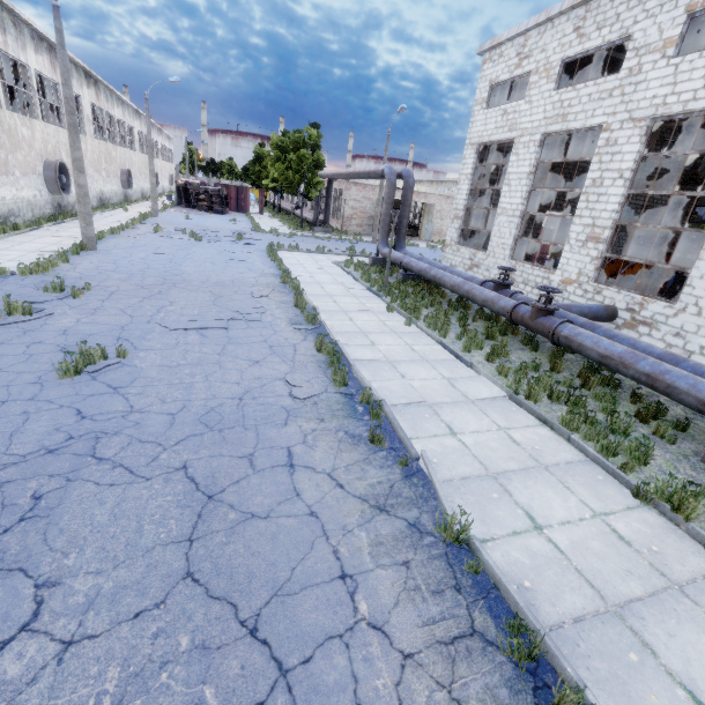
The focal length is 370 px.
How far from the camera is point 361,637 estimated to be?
3.30 metres

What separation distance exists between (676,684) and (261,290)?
1299 cm

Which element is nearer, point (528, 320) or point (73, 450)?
point (73, 450)

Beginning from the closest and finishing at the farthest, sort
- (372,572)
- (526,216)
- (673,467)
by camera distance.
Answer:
(372,572), (673,467), (526,216)

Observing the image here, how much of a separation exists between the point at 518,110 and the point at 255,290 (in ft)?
46.3

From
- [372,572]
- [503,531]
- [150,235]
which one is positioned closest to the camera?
[372,572]

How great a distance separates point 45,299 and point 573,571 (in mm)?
12776

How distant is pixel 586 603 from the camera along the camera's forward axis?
150 inches

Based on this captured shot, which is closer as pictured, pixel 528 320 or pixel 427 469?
pixel 427 469

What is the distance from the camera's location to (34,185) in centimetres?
2053

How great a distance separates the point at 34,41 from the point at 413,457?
100.0ft

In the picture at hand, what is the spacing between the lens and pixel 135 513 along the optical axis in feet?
13.8

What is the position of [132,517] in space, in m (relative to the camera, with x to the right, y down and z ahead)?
(-2.44, 1.82, 4.16)

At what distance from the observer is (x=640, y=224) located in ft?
38.0

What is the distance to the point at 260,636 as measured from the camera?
10.6ft

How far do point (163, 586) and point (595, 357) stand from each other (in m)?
8.96

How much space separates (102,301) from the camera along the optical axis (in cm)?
1052

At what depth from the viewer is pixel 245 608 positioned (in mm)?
3415

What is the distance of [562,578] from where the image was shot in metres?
4.06

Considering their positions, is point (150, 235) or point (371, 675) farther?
point (150, 235)

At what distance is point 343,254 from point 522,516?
2103 centimetres

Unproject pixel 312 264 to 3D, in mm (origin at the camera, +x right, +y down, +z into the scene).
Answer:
(-2132, -4764, 19796)

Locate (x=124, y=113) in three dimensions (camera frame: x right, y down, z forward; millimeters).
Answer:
(-23959, -25106, 38743)
